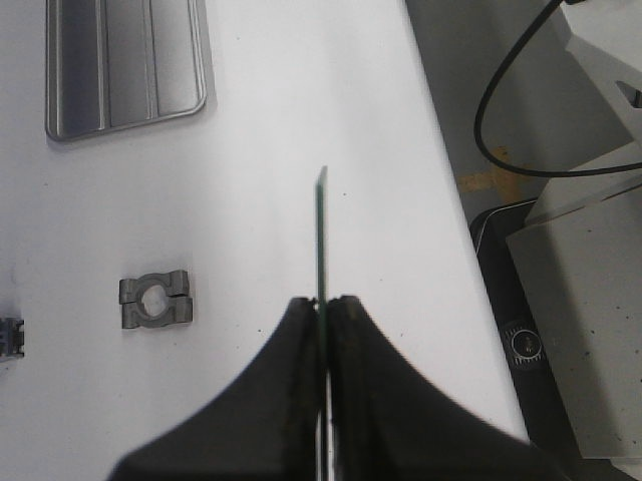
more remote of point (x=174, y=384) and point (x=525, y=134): point (x=525, y=134)
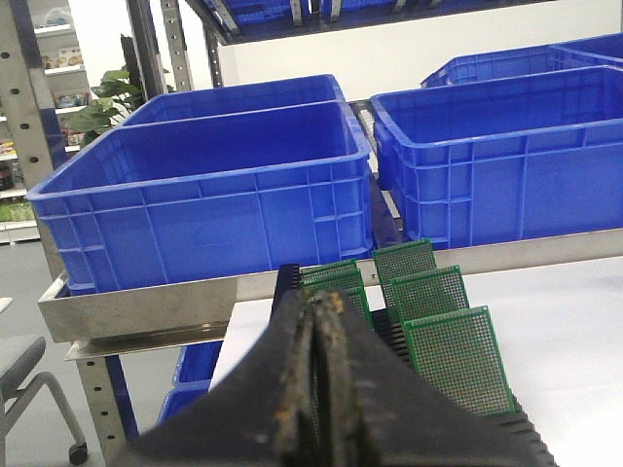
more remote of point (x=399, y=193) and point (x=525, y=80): point (x=525, y=80)
